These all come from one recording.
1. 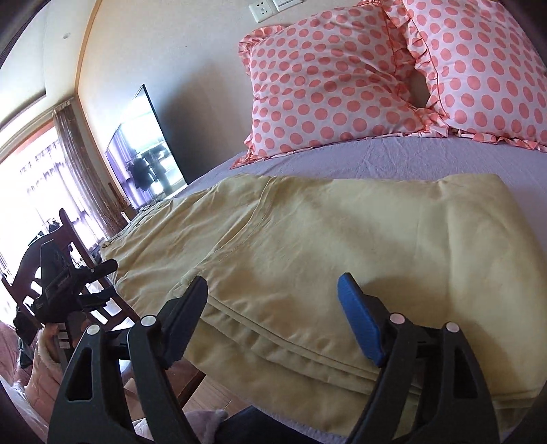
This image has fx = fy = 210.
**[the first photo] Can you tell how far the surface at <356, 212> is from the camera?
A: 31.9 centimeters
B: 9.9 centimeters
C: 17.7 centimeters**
C

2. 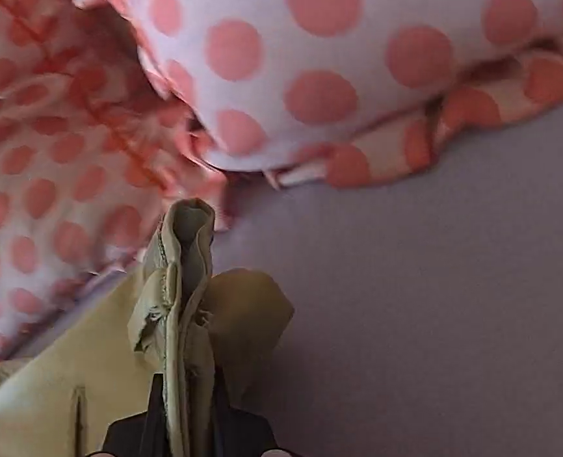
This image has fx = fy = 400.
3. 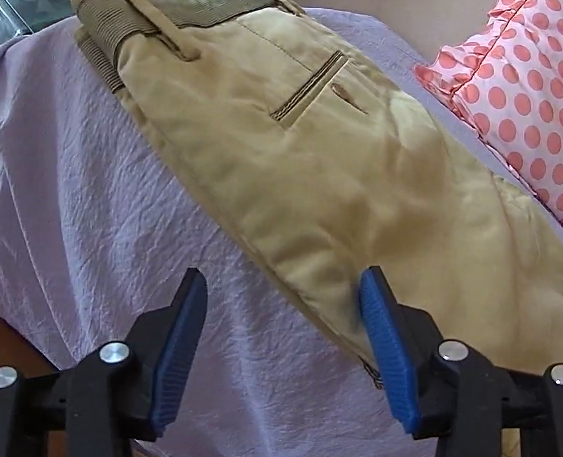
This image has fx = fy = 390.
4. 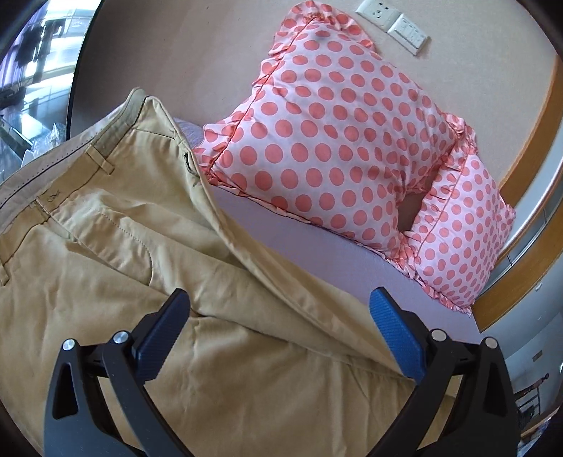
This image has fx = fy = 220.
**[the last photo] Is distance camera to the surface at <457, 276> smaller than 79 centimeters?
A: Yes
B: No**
A

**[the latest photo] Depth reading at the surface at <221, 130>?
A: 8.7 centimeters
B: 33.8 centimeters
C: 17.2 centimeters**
B

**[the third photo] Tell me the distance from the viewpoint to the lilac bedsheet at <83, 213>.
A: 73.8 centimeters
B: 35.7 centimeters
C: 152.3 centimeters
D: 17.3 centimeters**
D

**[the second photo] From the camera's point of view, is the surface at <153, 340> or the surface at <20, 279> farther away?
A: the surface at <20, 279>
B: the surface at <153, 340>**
A

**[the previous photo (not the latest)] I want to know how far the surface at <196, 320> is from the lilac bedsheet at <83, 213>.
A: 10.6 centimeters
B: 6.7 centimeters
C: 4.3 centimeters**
A

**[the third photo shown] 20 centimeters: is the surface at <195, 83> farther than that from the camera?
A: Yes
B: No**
B

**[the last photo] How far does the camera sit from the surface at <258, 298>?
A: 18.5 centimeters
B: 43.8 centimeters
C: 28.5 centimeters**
A

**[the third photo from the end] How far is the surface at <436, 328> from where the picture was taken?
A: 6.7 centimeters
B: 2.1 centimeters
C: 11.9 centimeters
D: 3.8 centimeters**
C

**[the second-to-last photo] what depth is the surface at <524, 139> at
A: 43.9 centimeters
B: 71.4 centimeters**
A

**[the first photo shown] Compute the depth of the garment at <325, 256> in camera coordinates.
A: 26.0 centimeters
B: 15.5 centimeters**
B

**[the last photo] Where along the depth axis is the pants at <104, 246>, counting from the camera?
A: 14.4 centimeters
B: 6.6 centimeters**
A

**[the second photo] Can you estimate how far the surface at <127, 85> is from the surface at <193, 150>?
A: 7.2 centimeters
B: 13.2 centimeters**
B

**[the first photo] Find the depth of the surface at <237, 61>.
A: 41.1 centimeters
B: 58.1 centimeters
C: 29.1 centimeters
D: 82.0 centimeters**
B

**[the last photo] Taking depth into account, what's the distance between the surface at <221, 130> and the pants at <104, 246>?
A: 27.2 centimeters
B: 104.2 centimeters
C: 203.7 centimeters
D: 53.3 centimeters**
A

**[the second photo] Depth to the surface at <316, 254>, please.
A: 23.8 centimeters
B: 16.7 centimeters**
B

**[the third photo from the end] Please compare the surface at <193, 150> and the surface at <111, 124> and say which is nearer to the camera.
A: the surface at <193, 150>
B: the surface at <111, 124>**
A

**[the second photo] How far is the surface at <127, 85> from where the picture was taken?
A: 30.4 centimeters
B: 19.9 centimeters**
A

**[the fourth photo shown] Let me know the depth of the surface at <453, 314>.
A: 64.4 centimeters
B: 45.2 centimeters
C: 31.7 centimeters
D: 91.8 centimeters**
B

